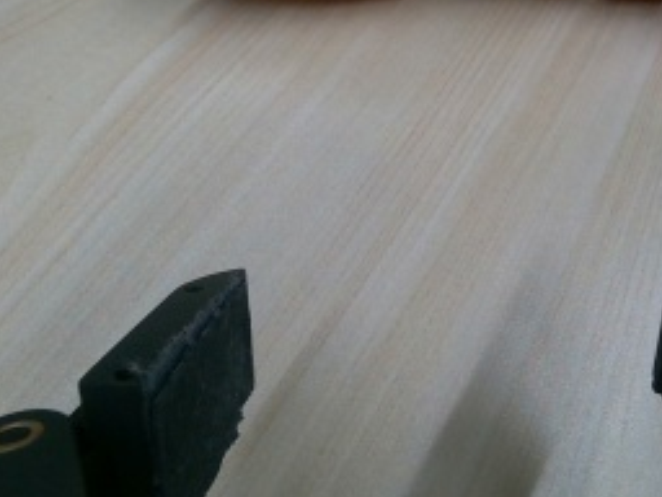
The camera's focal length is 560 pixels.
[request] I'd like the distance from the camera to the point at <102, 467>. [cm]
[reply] 6.5 cm
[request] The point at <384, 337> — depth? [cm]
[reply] 12.7 cm
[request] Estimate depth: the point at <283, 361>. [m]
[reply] 0.124 m
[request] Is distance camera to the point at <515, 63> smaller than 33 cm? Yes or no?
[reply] Yes
